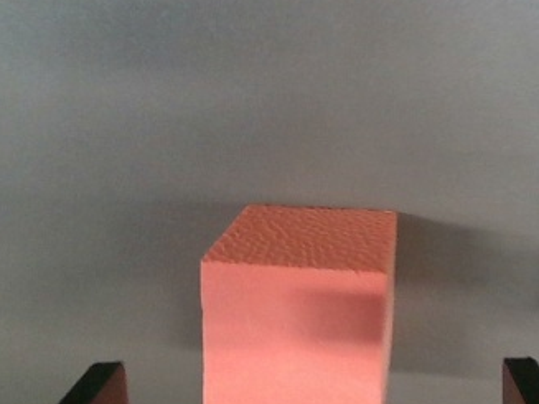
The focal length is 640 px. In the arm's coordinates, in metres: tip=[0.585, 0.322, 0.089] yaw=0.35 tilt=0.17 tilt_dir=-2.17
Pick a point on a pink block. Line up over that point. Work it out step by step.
Pink block: at (297, 279)
Spot straight below the gripper: (331, 326)
Error right in the picture ~ -0.010 m
Error up in the picture ~ 0.014 m
Picture right, in the arm's axes = (cos(yaw), sin(yaw)) = (cos(0.35), sin(0.35)) = (0.939, 0.343)
Picture up, in the arm's axes = (-sin(yaw), cos(yaw)) = (-0.343, 0.939)
Move = error right * picture right + error up * picture up = -0.010 * (0.939, 0.343) + 0.014 * (-0.343, 0.939) = (-0.014, 0.010) m
Target = tip + move = (0.585, 0.322) + (-0.014, 0.010) = (0.571, 0.332) m
Distance to move = sqrt((-0.014)**2 + 0.010**2) = 0.017 m
Lined up already (within 0.02 m)? 0.017 < 0.02, so yes
